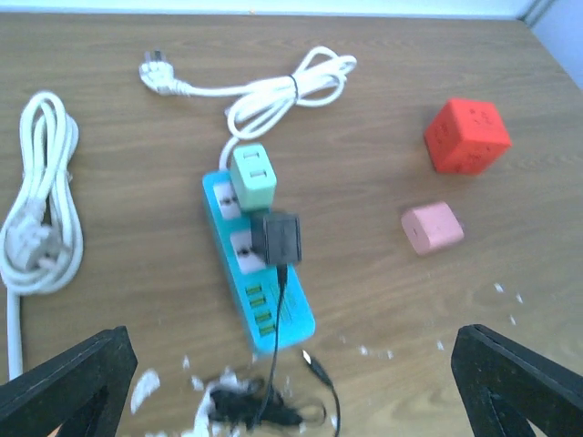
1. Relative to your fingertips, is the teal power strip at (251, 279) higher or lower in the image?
higher
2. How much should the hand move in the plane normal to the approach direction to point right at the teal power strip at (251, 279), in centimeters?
left 3.0; down 8.7
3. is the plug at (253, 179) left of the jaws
yes
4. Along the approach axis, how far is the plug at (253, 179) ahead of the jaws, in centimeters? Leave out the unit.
18.3
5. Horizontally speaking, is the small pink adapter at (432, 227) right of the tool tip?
yes
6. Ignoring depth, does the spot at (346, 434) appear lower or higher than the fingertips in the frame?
lower
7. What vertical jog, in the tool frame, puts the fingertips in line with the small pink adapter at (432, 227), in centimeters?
down 7.8
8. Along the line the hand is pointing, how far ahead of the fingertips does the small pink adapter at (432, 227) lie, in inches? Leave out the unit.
9.2
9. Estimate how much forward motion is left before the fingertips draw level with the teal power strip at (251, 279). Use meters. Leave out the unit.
0.159
